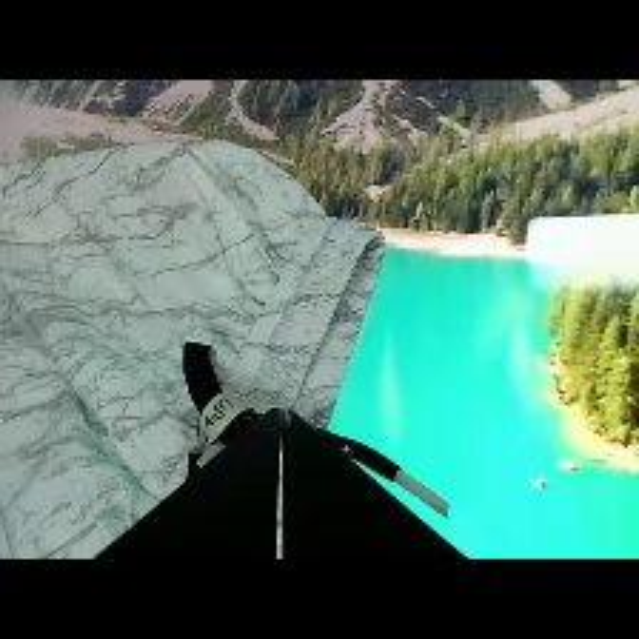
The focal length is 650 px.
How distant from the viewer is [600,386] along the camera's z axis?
358mm

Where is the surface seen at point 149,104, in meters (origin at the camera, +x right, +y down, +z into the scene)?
(-0.110, -0.216, 0.565)

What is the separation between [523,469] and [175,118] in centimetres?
38.9

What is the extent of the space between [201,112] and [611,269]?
1.104 feet

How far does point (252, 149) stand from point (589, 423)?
0.31 metres

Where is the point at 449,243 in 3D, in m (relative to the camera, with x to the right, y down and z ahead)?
(0.110, -0.071, 0.418)

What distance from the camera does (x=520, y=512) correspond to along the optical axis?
361 millimetres

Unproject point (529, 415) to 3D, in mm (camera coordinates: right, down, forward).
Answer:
(143, 35, 372)

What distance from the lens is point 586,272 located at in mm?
378

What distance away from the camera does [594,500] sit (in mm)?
347

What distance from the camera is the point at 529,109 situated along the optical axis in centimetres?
41.6

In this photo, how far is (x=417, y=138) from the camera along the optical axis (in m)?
0.45

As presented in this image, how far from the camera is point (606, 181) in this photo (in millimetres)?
385

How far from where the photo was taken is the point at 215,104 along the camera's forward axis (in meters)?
0.53

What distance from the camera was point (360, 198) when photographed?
454mm

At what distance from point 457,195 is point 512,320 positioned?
0.305ft

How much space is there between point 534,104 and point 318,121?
0.15 meters

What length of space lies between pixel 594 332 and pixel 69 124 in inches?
19.04
